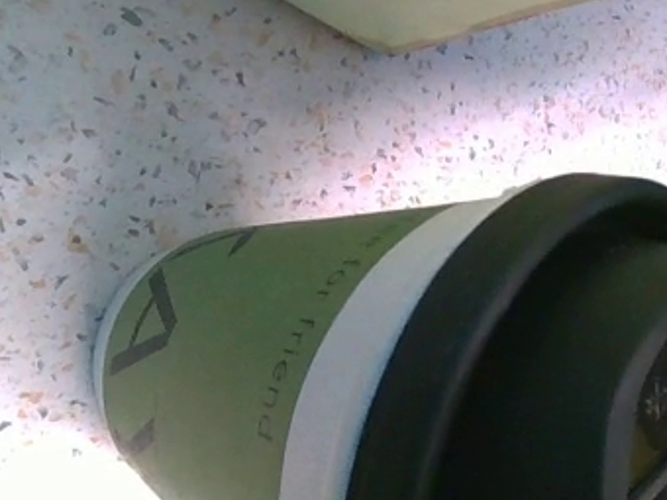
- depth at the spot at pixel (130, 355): 15.0 centimetres
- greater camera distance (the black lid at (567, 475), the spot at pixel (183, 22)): the spot at pixel (183, 22)
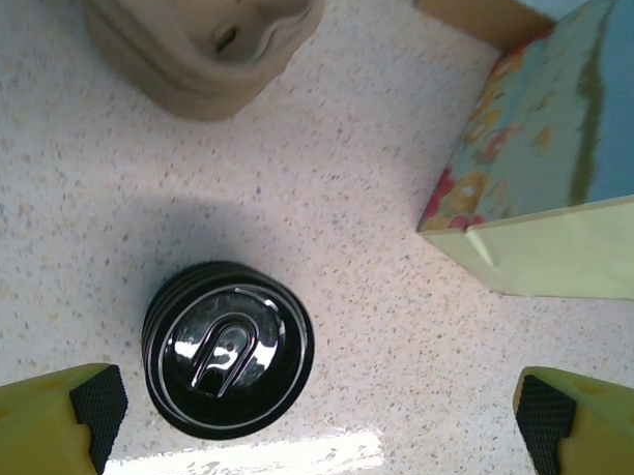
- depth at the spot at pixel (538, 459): 8.5 centimetres
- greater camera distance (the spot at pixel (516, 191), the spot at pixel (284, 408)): the spot at pixel (516, 191)
